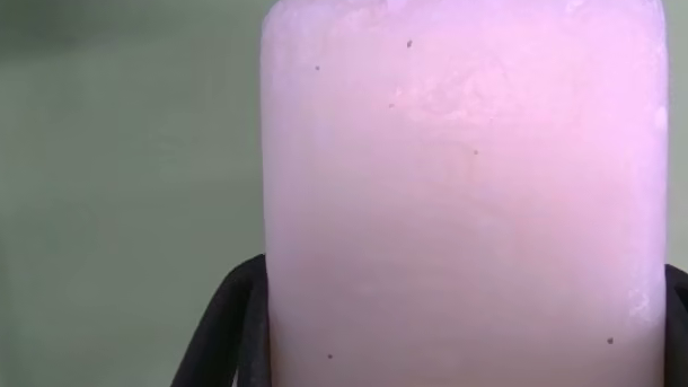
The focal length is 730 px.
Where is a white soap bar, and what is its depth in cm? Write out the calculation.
Pixel: (465, 88)
Edge pixels: (267, 263), (664, 253)
Span in the image = √((664 − 267)² + (263 − 253)²) = 397 px
Real span ≈ 6.3 cm
Distance = focal length × real span ÷ span in the image = 730 × 6.3 ÷ 397 = 11.6 cm
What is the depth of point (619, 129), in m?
0.11
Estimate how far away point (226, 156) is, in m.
0.22
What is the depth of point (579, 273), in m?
0.11
